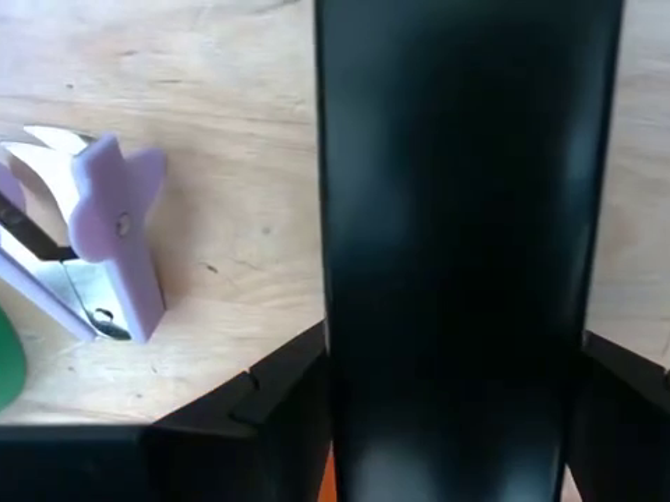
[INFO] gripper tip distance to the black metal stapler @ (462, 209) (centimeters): 4.9
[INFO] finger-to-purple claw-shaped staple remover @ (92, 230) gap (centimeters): 7.6
